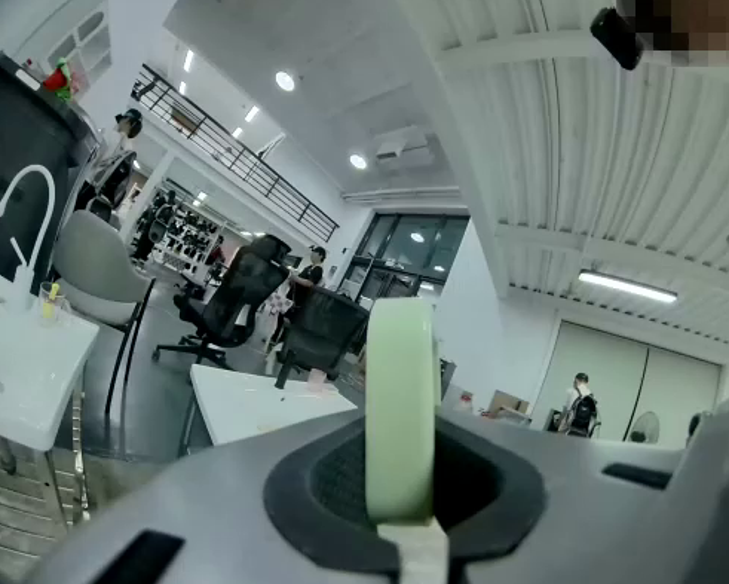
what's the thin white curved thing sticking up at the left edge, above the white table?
It looks like a gooseneck faucet or spout.
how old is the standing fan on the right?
Can't tell its age from a photo.
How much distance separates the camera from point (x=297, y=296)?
About 2.9 metres from the camera.
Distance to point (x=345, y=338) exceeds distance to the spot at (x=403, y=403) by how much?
Around 1.6 metres, I think.
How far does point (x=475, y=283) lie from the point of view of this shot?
Estimated at 4.3 metres.
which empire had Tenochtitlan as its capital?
Tenochtitlan was the capital of the Aztec Empire.
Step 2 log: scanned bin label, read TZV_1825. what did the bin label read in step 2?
The bin label read TZV_1825.
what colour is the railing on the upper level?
The railing is black.
